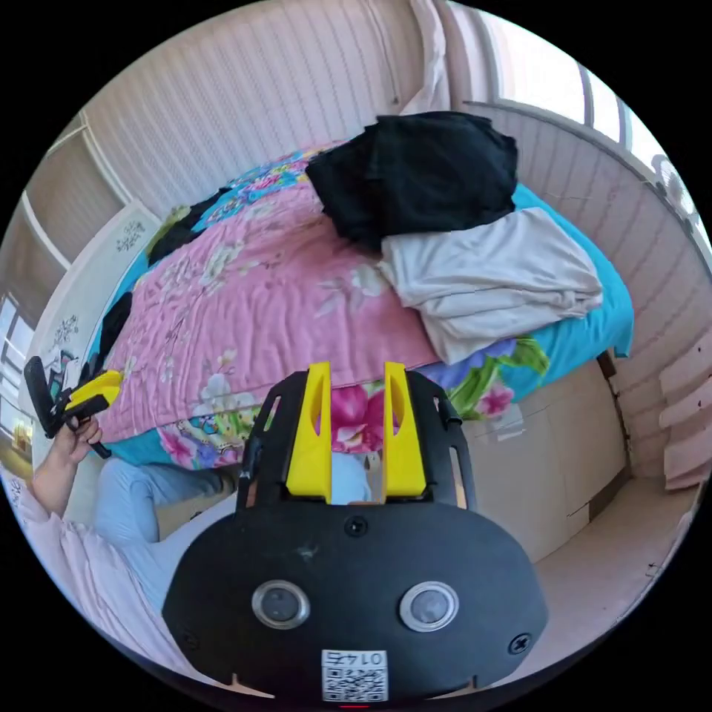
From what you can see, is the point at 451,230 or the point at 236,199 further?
the point at 236,199

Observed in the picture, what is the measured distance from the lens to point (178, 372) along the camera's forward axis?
0.418 metres

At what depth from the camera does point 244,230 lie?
64.9 centimetres

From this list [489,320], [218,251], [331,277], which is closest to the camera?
[489,320]

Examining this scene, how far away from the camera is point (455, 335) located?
1.027 feet

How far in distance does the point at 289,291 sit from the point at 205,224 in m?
1.129

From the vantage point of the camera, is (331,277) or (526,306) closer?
(526,306)

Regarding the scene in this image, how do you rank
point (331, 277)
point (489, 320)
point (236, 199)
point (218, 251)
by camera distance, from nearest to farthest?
1. point (489, 320)
2. point (331, 277)
3. point (218, 251)
4. point (236, 199)

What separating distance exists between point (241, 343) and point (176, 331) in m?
0.306

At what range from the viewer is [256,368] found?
1.253ft

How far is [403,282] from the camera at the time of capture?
349 millimetres

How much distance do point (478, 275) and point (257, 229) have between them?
739 millimetres

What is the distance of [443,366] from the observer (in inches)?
13.48

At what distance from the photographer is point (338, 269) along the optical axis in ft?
1.470

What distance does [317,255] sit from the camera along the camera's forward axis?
48.7 cm

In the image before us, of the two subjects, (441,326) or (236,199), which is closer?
(441,326)

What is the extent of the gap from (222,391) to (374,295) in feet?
1.196

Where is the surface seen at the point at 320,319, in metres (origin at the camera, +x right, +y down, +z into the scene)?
(-0.074, -0.091, 0.403)

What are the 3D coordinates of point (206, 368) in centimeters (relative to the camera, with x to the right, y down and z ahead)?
(-33.8, 0.5, 39.9)

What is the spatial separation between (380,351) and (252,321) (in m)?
0.292

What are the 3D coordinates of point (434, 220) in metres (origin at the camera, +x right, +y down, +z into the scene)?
(0.152, -0.286, 0.341)

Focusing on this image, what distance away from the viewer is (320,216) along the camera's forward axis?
580 mm

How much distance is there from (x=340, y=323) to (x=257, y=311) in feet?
0.676
